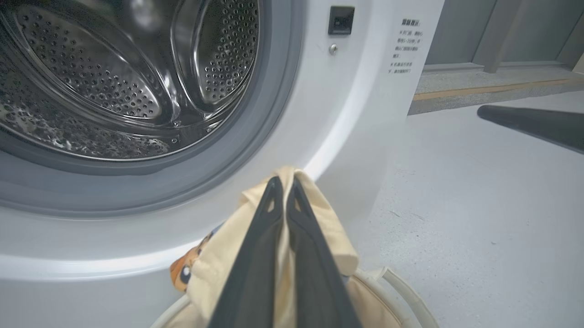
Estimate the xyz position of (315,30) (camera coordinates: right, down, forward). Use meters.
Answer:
(0.020, -0.131, 0.197)

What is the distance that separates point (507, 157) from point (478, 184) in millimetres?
335

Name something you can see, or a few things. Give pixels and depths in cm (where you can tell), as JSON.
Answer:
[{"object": "steel drum", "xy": [113, 91], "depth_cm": 51.0}, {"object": "beige-cream garment", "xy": [320, 218]}]

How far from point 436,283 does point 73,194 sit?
71.1cm

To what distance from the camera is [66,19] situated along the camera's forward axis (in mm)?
409

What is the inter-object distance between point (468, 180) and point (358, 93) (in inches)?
35.46

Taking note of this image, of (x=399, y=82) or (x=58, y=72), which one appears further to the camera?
(x=58, y=72)

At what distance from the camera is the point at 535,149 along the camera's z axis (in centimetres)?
107.3

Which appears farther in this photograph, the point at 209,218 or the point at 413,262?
the point at 413,262

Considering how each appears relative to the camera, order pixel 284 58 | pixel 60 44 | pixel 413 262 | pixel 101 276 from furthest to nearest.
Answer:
pixel 413 262 → pixel 60 44 → pixel 101 276 → pixel 284 58

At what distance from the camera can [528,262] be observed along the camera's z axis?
0.587m

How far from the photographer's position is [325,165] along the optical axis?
0.903ft

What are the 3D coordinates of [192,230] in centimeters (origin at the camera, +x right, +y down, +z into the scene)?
(-13.3, 7.2, 29.4)

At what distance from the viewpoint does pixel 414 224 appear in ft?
2.277

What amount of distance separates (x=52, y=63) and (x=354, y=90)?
62.8 centimetres

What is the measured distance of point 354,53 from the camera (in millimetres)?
219

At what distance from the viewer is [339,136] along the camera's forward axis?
0.860 feet

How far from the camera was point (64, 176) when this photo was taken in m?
0.239
